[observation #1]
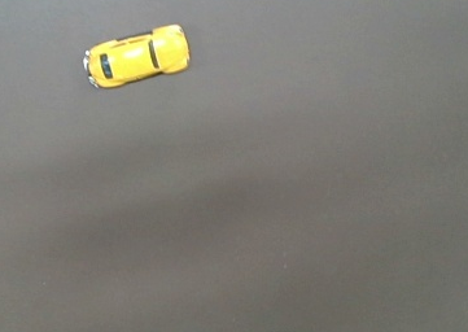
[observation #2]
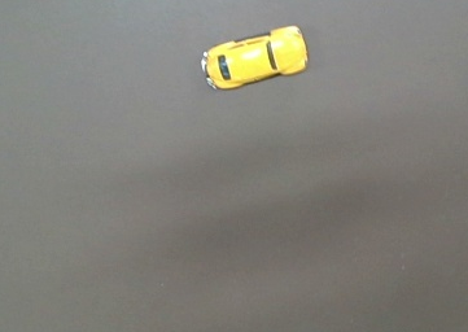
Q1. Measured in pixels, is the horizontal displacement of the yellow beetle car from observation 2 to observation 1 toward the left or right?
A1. left

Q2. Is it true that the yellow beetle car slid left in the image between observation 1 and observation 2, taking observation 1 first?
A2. no

